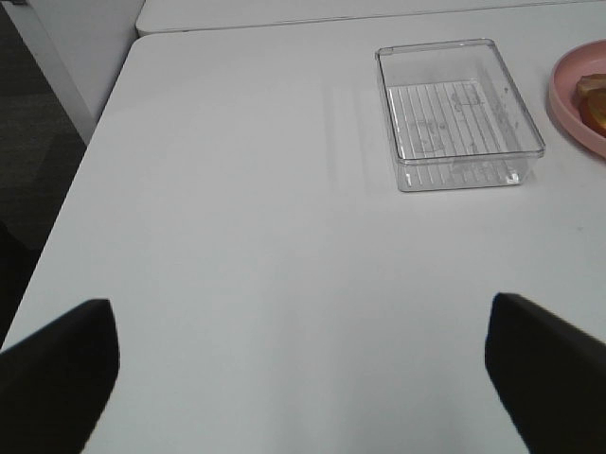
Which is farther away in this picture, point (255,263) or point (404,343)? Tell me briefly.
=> Point (255,263).
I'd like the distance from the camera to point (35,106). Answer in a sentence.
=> I'd estimate 184.4 centimeters.
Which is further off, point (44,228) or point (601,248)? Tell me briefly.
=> Farther: point (44,228)
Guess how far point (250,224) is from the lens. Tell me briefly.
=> Estimated at 45.4 centimeters.
